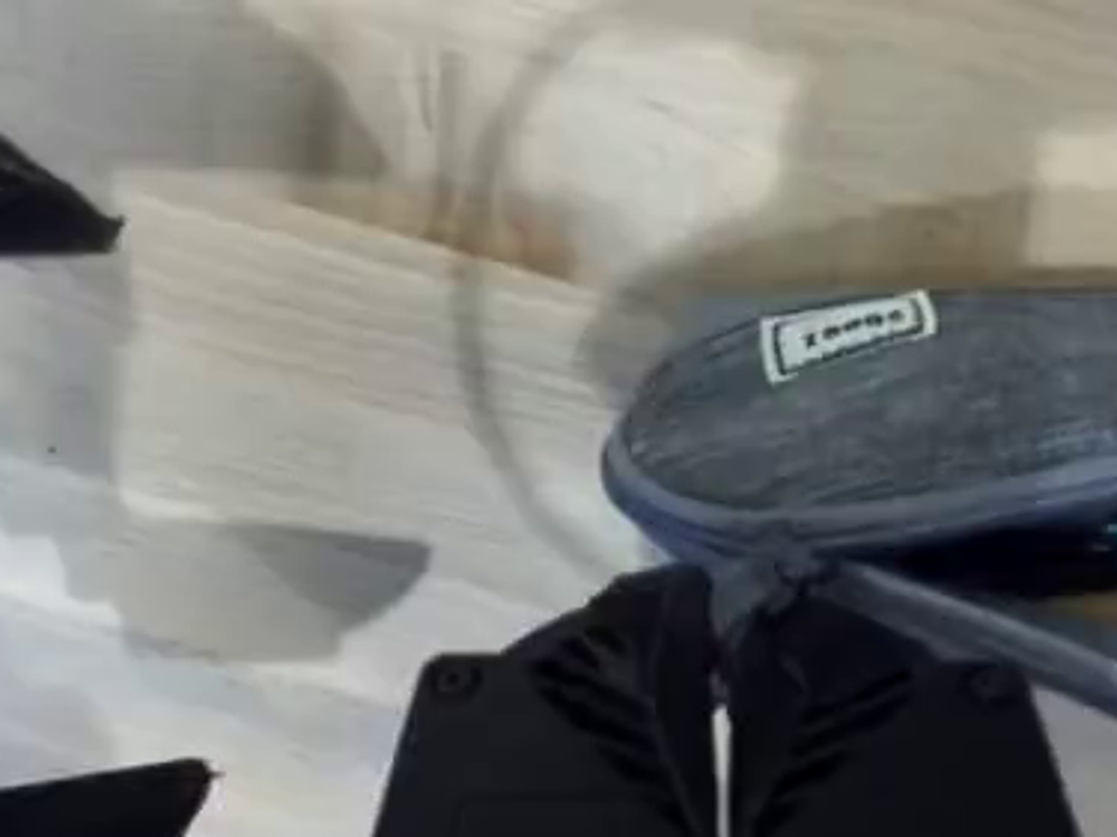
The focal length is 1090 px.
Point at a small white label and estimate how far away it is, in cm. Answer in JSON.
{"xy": [811, 338], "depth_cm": 23.7}
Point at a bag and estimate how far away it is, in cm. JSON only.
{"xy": [859, 427], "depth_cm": 21.3}
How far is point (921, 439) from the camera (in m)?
0.212
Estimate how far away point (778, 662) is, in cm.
17.6
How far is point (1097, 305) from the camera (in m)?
0.225
